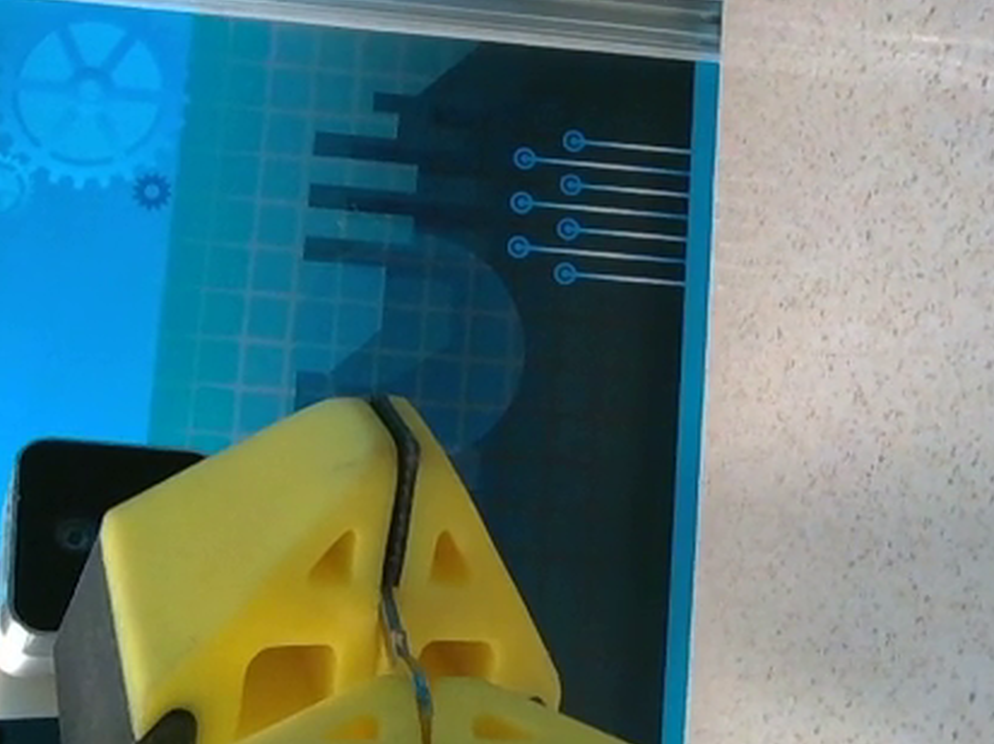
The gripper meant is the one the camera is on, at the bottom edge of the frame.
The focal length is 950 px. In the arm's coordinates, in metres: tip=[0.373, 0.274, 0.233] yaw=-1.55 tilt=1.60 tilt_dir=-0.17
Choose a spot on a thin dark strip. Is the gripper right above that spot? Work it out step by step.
Thin dark strip: at (395, 574)
Where the gripper would land: (429, 728)
Error right in the image ≈ 0.010 m (as if seen from straight overhead; perspective puts the point's pixel left of the landing spot)
Error up in the image ≈ 0.012 m
Image right, in the arm's axes = (cos(yaw), sin(yaw)) = (cos(-1.55), sin(-1.55)) = (0.021, -1.000)
Image up, in the arm's axes = (-sin(yaw), cos(yaw)) = (1.000, 0.021)
Move = error right × image right + error up × image up = 0.010 × (0.021, -1.000) + 0.012 × (1.000, 0.021) = (0.012, -0.010) m
New position = tip + move = (0.373, 0.274) + (0.012, -0.010) = (0.385, 0.264) m
Length of the move = √(0.012² + (-0.010)²) = 0.016 m
Lined up (within 0.02 m)? 0.016 < 0.02, so yes
